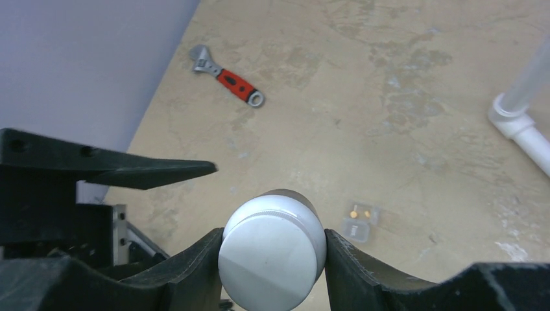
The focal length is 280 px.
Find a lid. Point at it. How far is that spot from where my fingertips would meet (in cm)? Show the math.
Where the fingertips would meet: pixel (275, 228), depth ≈ 14.6 cm
Lid: pixel (268, 259), depth ≈ 11.1 cm
Forward = object depth − fingertip depth = 11.1 − 14.6 = -3.5 cm
Right of the fingertips ≈ -0.2 cm
Down from the fingertips ≈ 0.4 cm
Distance = √(forward² + right² + down²) = √((-3.5)² + (-0.2)² + 0.4²) = 3.5 cm
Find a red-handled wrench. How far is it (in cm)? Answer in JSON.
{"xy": [235, 83], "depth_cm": 57.9}
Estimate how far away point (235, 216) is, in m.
0.125
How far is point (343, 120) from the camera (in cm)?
48.0
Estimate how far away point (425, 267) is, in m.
0.382
